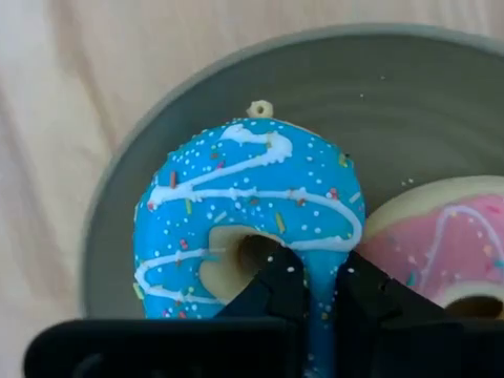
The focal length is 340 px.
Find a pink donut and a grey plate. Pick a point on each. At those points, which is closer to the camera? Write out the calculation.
Pink donut: at (486, 247), depth ≈ 8.7 cm
Grey plate: at (444, 105), depth ≈ 10.9 cm
Depths: 8.7 < 10.9
Answer: pink donut
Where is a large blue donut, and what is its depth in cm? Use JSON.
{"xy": [245, 210], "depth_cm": 8.8}
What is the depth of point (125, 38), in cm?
13.0
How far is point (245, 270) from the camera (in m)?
0.103
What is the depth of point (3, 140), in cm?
15.5
